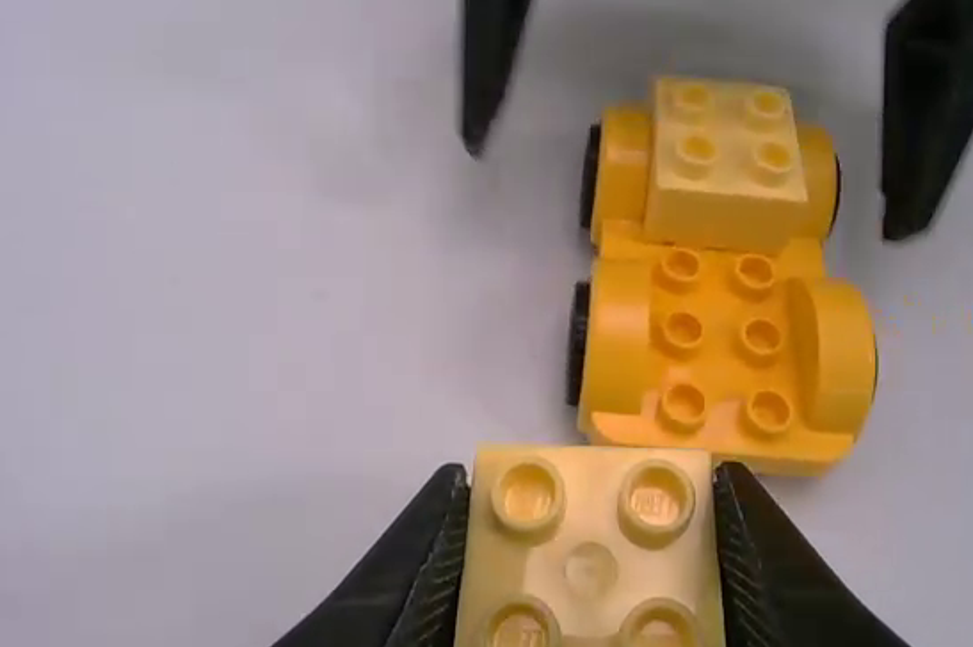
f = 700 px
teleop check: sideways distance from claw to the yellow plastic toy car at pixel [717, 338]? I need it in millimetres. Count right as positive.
28
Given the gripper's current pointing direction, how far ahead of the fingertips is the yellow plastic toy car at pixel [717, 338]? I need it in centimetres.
5.1
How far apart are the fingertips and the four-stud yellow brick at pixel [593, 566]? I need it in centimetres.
1.0
